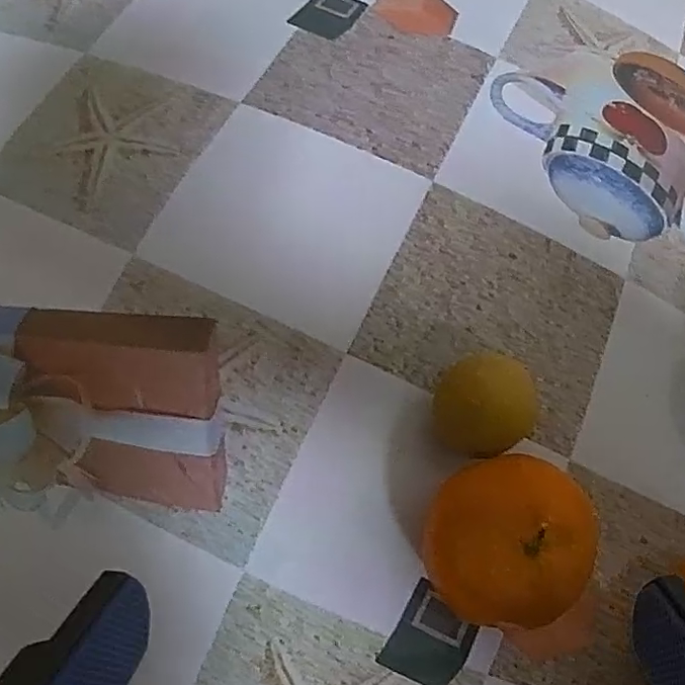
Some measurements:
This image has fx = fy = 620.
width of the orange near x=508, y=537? about 3.8 cm
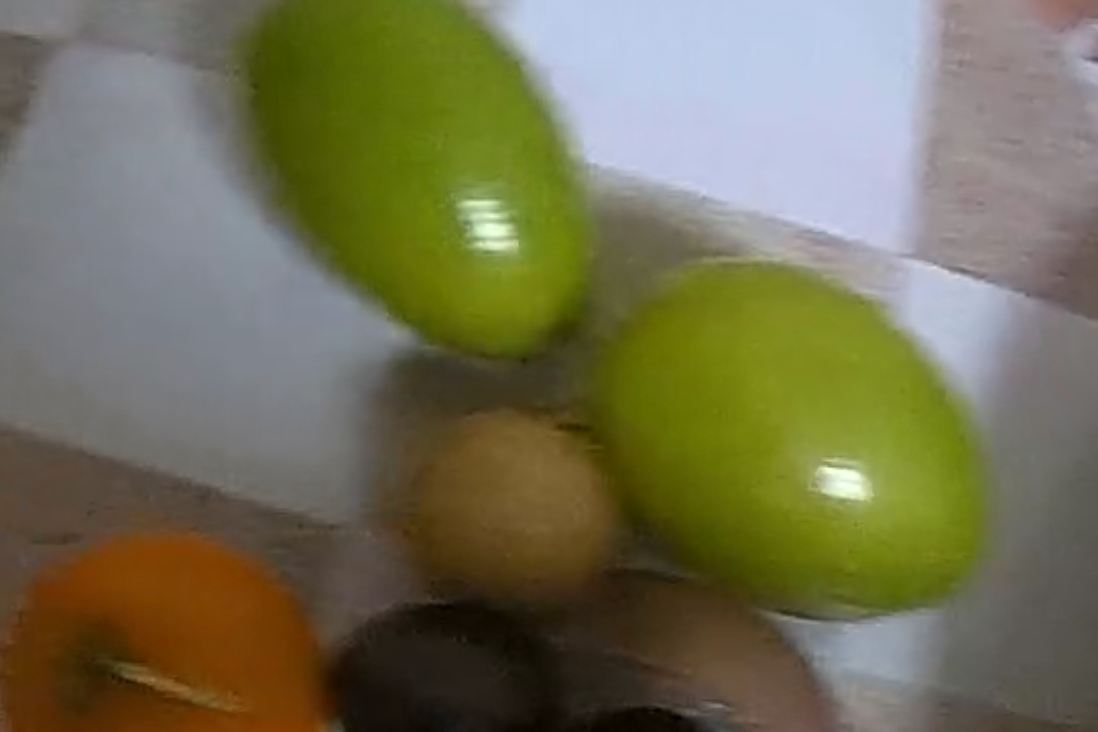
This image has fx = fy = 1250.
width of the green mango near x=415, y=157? about 3.4 cm
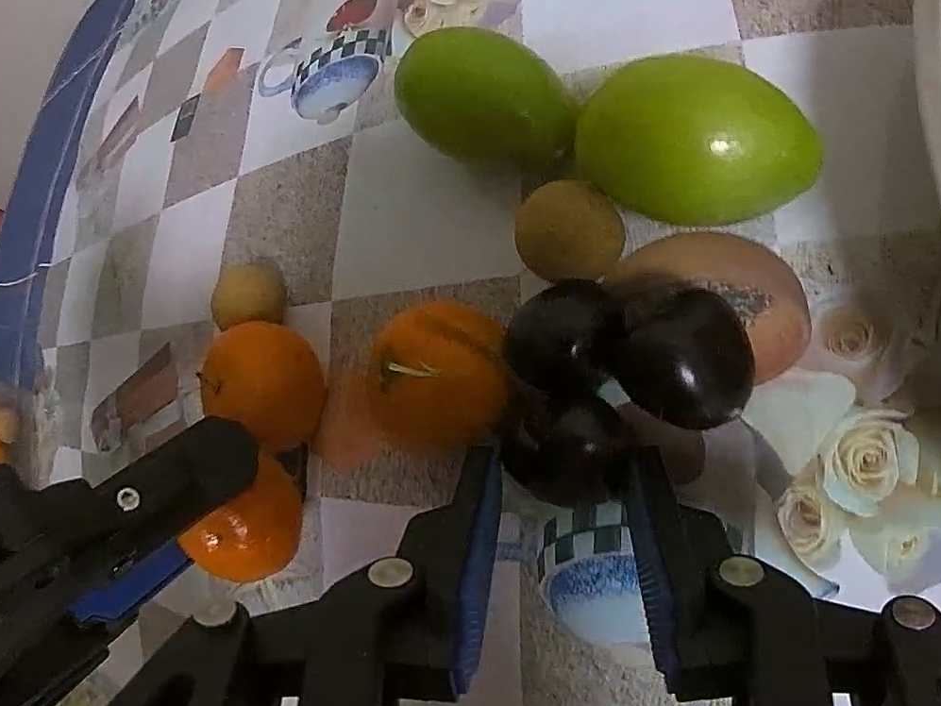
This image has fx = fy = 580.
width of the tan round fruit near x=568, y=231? about 2.5 cm
